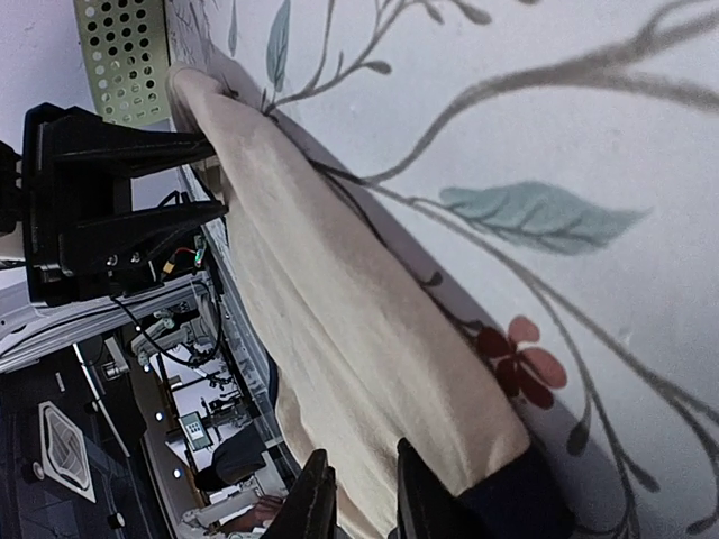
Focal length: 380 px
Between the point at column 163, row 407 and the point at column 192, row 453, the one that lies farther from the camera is the point at column 163, row 407.
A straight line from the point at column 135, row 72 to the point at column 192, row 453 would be 3560 millimetres long.
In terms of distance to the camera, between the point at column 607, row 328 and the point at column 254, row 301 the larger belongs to the point at column 254, row 301.
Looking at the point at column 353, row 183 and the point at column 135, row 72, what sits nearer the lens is the point at column 353, row 183.
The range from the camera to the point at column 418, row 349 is 62 millimetres.
